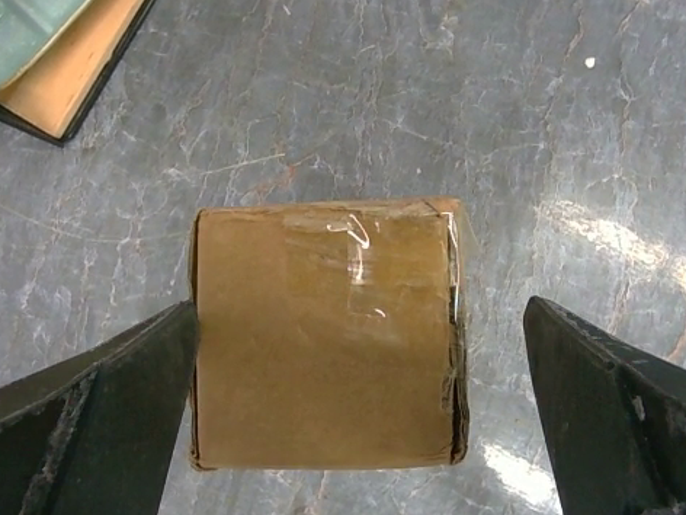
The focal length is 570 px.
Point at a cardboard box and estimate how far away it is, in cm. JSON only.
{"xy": [332, 354], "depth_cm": 14.9}
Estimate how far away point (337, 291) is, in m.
0.149
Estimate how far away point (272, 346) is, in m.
0.150
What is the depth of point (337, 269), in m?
0.150
